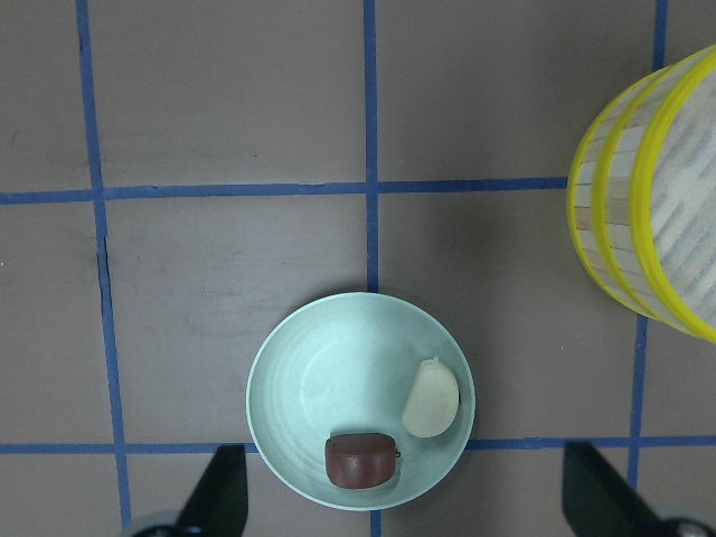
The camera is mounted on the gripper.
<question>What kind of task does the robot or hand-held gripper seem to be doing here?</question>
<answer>Picking or placing toy food</answer>
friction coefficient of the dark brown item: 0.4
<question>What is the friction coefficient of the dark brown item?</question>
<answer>0.4</answer>
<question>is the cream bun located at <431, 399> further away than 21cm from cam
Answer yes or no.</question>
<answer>yes</answer>
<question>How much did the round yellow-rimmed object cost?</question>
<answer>The photo can't tell us what it cost.</answer>
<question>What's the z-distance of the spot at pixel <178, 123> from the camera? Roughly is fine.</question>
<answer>44cm</answer>
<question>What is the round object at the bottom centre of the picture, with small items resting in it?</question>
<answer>A pale green plate</answer>
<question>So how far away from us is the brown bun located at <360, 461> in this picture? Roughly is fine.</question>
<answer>44cm</answer>
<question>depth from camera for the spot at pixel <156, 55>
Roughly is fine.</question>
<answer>44cm</answer>
